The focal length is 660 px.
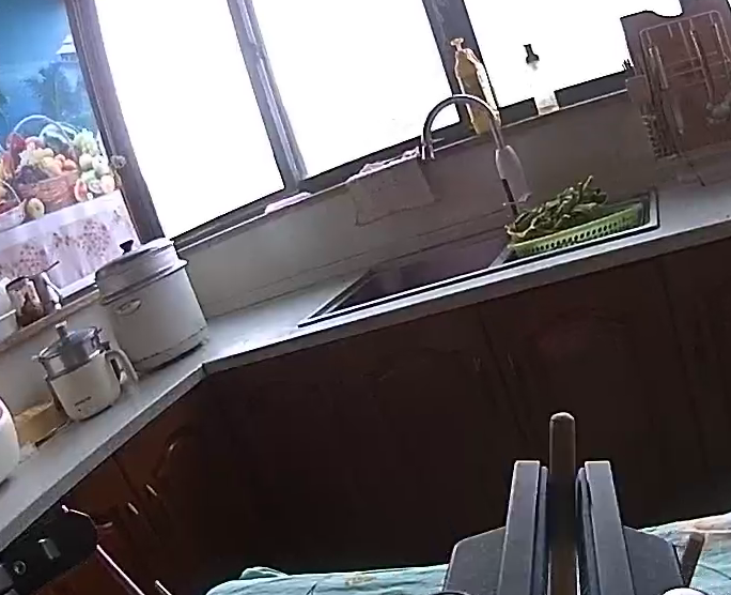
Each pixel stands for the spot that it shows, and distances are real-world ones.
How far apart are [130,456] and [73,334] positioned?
37.1 cm

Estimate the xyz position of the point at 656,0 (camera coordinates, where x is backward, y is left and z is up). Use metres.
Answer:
(-1.451, -0.707, 0.782)

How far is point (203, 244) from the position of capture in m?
2.095

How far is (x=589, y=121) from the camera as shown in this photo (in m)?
1.499

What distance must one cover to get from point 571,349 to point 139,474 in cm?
88.2

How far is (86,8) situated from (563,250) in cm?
200.9

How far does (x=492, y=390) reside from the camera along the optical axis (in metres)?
1.219

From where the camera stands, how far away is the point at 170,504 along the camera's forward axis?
4.236ft

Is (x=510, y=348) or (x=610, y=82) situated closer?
(x=510, y=348)

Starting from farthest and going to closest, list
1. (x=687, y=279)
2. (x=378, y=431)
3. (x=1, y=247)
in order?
(x=1, y=247) > (x=378, y=431) > (x=687, y=279)

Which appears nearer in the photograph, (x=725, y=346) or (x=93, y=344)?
(x=725, y=346)

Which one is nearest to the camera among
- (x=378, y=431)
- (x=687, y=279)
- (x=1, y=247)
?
(x=687, y=279)

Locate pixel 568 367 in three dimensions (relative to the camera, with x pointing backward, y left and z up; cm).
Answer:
(-113.2, -36.0, -12.7)

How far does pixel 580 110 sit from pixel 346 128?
72.8cm

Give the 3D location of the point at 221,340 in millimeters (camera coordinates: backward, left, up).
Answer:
(-1656, 372, -107)

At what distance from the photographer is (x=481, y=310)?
1.174 m

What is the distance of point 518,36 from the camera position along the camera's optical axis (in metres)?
1.621

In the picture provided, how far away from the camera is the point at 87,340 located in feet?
4.698

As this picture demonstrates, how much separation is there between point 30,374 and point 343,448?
86.7cm

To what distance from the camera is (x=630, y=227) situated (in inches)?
44.34

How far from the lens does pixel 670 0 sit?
1438 mm

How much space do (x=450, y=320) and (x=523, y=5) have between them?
93.6 cm

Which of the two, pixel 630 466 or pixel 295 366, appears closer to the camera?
pixel 630 466
